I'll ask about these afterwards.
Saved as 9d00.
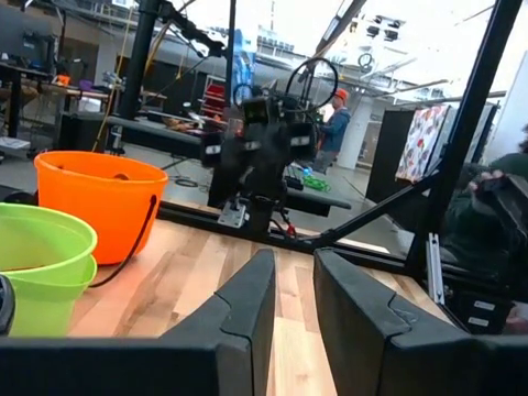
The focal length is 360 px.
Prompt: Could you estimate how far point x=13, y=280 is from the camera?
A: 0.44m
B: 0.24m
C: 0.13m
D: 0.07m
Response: B

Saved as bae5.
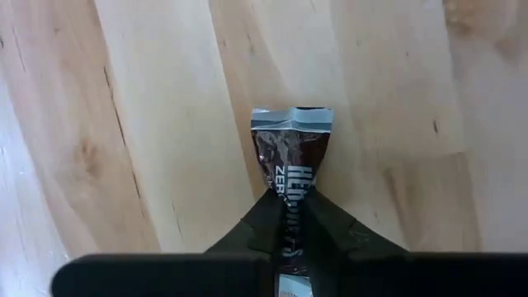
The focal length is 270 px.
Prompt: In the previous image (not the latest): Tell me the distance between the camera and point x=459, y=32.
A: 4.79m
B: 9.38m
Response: A

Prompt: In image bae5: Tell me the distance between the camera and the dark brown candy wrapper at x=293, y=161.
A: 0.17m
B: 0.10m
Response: B

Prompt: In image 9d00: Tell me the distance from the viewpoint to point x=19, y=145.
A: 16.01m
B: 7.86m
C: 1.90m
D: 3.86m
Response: D

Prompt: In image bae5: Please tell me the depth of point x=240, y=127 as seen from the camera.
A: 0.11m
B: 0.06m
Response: A

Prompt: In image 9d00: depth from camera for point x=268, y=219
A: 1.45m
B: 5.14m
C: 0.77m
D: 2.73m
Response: C

